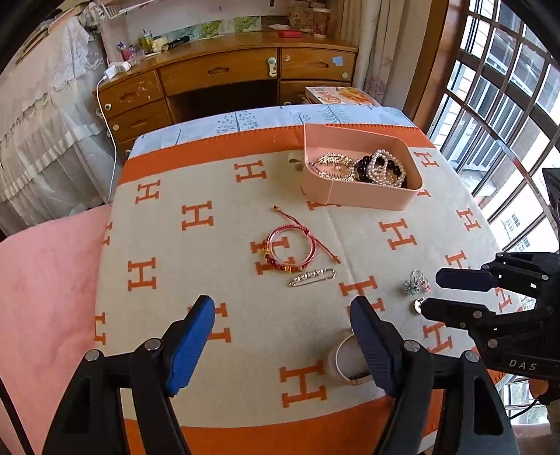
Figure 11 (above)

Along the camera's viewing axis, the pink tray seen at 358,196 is two hundred eighty-nine millimetres out.
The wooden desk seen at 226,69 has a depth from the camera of seven hundred forty-eight millimetres.
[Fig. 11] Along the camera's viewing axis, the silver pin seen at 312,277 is two hundred fifty-one millimetres out.
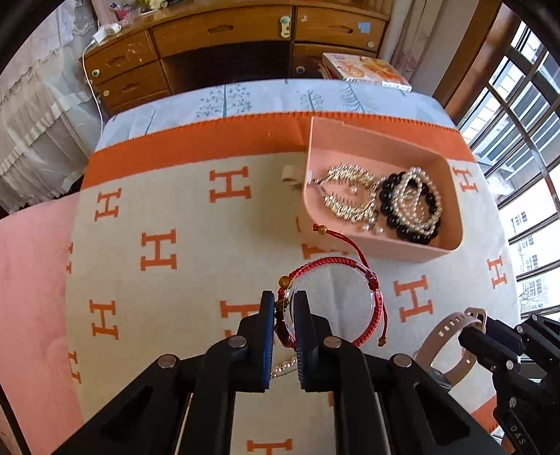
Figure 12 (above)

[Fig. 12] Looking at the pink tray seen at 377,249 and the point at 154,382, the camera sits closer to the point at 154,382.
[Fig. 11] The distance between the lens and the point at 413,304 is two hundred thirty millimetres.
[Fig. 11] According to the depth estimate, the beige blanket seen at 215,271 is two hundred fifty-six millimetres from the camera.
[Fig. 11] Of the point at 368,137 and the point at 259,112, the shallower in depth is the point at 368,137.
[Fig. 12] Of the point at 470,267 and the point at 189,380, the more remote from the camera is the point at 470,267.
